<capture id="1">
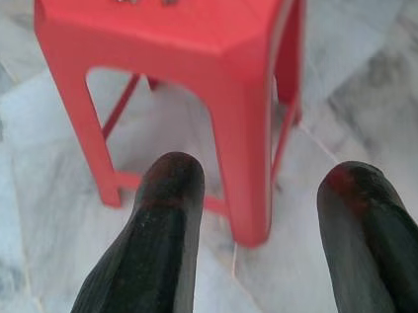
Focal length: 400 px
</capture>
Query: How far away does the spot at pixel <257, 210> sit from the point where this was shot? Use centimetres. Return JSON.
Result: {"result_cm": 61.5}
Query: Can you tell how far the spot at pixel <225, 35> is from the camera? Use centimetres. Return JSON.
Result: {"result_cm": 38.0}
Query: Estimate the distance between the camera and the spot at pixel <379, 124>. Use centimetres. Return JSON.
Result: {"result_cm": 84.0}
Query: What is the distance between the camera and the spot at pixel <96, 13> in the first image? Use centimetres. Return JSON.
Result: {"result_cm": 40.6}
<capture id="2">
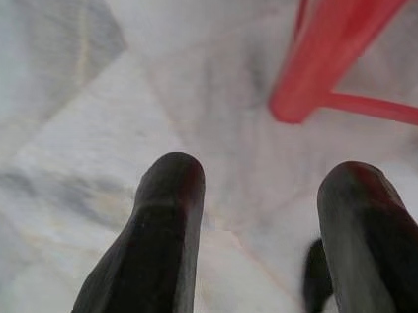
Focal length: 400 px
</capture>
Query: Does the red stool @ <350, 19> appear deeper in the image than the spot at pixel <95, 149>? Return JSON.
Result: {"result": false}
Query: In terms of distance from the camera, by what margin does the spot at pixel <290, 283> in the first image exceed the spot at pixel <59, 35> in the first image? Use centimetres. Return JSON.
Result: {"result_cm": 26.3}
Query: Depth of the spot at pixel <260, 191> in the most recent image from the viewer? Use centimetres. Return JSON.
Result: {"result_cm": 64.5}
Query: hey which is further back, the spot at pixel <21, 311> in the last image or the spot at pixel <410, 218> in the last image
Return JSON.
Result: {"result": "spot at pixel <21, 311> in the last image"}
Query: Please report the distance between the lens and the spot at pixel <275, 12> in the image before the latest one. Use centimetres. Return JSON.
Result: {"result_cm": 40.2}
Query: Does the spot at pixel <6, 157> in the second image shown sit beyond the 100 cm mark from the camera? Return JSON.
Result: {"result": false}
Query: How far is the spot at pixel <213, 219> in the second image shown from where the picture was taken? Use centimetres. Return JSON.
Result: {"result_cm": 64.5}
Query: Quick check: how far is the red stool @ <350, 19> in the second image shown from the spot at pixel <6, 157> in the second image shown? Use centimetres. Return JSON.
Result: {"result_cm": 58.4}
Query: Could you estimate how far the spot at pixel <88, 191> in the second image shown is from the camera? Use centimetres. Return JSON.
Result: {"result_cm": 66.5}
